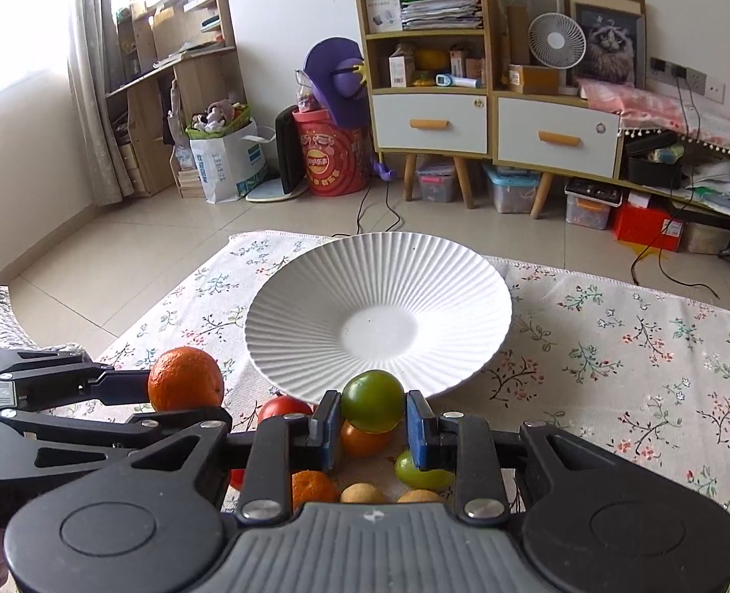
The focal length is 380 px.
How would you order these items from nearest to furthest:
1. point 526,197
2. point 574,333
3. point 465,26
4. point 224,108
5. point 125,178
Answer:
point 574,333
point 465,26
point 526,197
point 224,108
point 125,178

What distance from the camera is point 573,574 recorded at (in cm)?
3.5

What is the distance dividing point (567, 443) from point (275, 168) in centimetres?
171.5

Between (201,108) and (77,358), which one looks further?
(201,108)

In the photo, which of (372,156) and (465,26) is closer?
(465,26)

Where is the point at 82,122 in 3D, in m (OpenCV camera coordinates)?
(-1.568, -0.982, 1.483)

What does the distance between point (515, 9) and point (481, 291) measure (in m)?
1.024

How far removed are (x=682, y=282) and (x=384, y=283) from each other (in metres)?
0.949

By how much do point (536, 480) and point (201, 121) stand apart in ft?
5.380

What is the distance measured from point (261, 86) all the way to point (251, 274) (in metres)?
1.425

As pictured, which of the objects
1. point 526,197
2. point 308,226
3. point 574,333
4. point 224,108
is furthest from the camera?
point 224,108

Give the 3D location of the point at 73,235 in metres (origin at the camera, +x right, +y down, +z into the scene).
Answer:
(-1.676, -0.368, 1.668)

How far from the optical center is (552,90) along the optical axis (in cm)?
84.8

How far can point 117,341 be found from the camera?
35.5 centimetres

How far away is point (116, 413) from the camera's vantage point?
0.270 m

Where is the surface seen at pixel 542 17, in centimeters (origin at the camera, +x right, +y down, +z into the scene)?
(49.9, -80.6, 76.6)

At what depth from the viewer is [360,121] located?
1198mm

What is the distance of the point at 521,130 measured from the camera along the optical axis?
914 millimetres

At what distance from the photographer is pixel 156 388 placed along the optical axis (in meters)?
0.151

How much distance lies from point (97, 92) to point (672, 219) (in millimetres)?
2595

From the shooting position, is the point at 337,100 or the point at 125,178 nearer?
the point at 337,100

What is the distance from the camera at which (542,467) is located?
0.065 metres

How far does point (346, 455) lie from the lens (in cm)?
22.5
